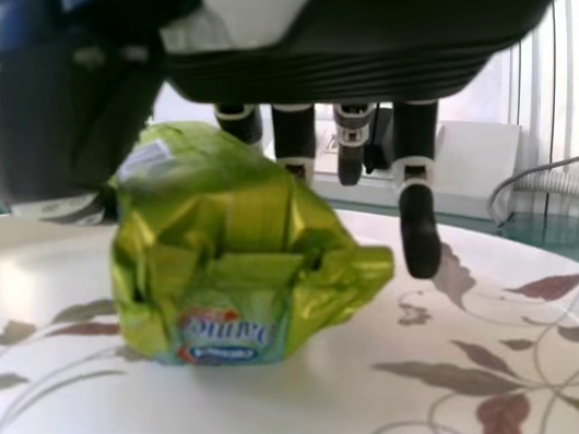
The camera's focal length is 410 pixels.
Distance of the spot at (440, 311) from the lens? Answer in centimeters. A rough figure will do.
13 centimeters
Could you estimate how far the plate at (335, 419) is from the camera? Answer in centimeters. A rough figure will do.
7 centimeters
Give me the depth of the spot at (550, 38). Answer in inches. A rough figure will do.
15 inches
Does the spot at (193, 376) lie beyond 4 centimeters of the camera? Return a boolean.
true
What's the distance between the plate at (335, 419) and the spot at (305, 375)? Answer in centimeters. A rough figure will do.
2 centimeters
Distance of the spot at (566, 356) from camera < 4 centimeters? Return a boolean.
false
